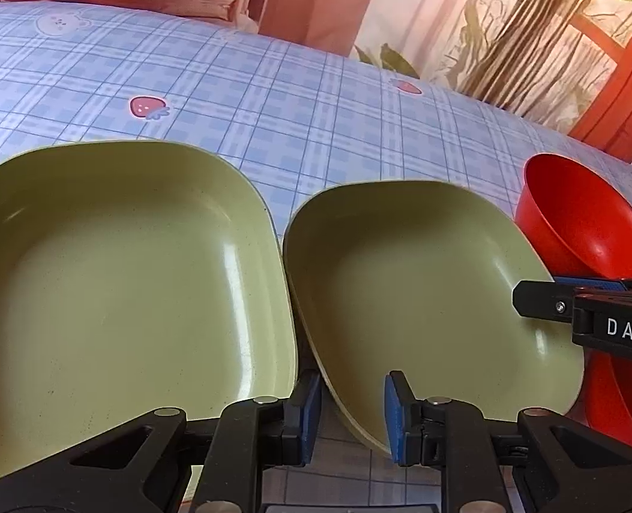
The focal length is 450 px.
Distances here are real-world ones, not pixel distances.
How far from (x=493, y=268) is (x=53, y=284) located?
8.28 inches

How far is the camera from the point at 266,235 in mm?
170

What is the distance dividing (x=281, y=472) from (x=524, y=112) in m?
0.479

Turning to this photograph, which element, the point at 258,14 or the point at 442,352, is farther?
the point at 258,14

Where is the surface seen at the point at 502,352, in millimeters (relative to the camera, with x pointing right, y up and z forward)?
(89, -46, 199)

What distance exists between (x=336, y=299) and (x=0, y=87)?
275 millimetres

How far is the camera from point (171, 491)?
74mm

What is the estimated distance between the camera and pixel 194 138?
0.840ft

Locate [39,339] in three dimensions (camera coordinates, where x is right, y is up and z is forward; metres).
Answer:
(-0.108, -0.031, 0.149)

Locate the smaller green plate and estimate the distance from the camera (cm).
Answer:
(425, 283), 21.5 cm

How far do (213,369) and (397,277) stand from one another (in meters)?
0.098

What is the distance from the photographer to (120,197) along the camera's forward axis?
0.601ft

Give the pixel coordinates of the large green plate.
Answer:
(101,283)

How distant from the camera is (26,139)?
22.2 cm

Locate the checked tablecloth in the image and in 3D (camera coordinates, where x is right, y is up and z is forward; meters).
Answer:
[251,109], at (-0.044, 0.097, 0.287)

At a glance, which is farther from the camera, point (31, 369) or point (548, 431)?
point (31, 369)

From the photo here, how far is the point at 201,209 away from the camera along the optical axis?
19.1 cm

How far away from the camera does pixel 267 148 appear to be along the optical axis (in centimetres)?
26.6

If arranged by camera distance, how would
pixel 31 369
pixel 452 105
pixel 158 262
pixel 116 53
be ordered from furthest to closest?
pixel 452 105
pixel 116 53
pixel 158 262
pixel 31 369

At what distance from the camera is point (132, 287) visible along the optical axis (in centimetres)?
17.0
